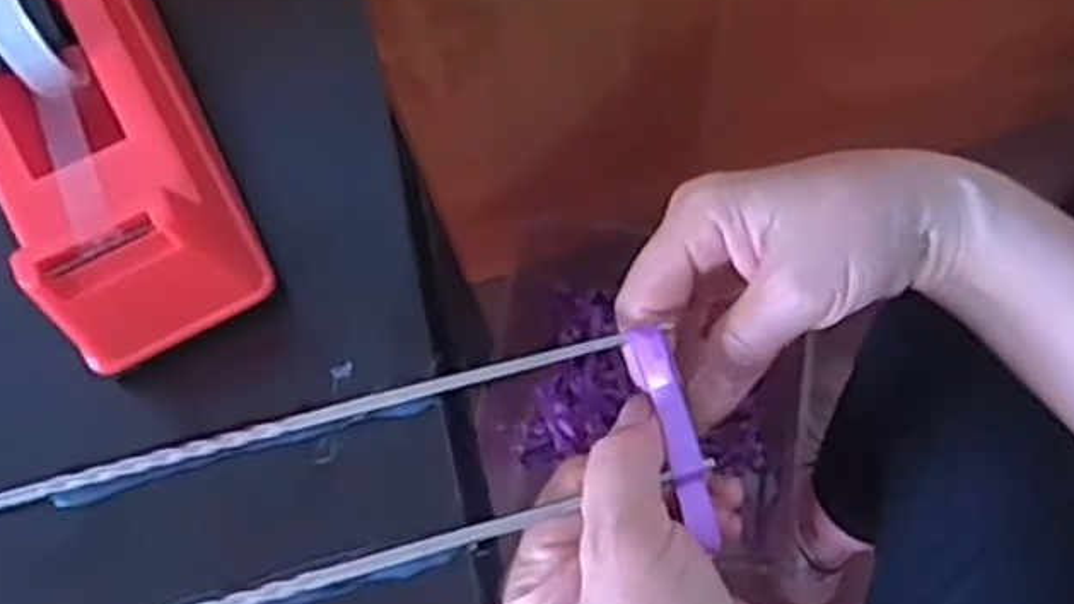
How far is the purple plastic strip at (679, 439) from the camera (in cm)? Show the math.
Opposite edges: (638, 326), (710, 553)
Actual size ~ 7.5 cm
Size in pixels = sqrt((710 - 638)**2 + (553 - 326)**2) = 238 px
Focal length ~ 1020 px
Depth = focal length * actual size / size in pixels = 1020 * 7.5 / 238 = 32.1 cm
